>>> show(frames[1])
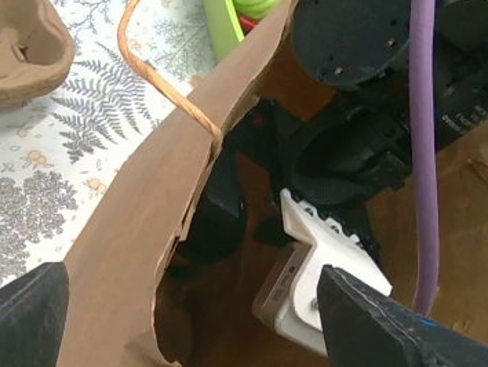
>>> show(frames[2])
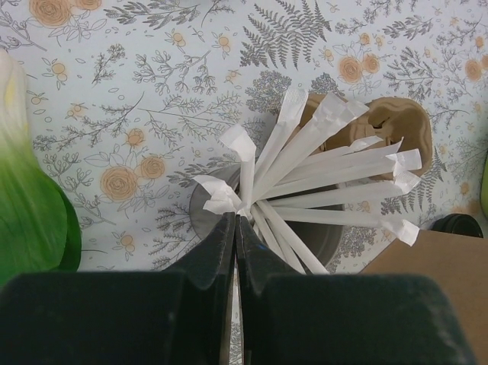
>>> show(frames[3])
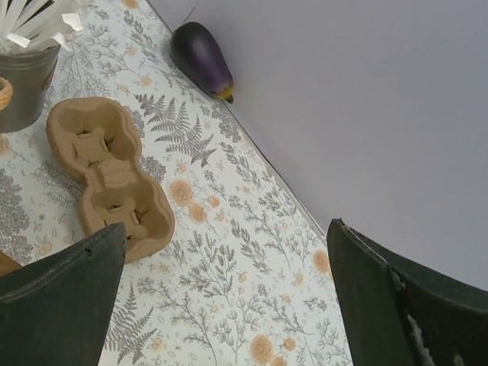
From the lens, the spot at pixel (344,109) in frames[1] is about 28.6 centimeters away.
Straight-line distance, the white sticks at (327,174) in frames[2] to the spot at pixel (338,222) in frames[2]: 4.1 centimeters.
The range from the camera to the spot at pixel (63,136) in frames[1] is 50.2 centimeters.
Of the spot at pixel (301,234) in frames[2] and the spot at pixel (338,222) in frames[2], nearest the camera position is the spot at pixel (338,222) in frames[2].
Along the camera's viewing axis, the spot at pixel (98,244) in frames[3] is 11.8 centimeters out.
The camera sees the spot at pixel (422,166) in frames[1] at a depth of 20.3 centimeters.
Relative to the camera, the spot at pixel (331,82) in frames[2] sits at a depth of 42.8 centimeters.
